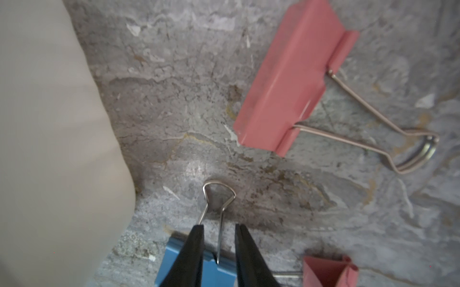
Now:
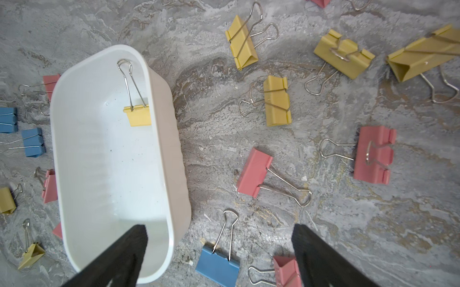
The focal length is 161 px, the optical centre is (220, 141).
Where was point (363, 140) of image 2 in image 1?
out of view
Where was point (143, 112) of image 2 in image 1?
out of view
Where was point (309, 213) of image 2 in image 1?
[406, 185]
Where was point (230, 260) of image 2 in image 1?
[219, 261]
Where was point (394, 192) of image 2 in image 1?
out of view
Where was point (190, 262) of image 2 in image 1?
[151, 258]
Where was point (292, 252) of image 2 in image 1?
[341, 251]
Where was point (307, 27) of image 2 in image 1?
out of view
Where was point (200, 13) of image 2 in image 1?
out of view
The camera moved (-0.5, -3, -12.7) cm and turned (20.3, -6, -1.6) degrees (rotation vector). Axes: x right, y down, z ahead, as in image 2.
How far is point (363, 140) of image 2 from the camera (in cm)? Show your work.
Match in image 1: out of view, so can't triangulate
Depth by eye ≈ 16.2 cm
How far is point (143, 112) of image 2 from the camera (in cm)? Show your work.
Match in image 1: out of view, so can't triangulate
Depth by eye ≈ 22.4 cm
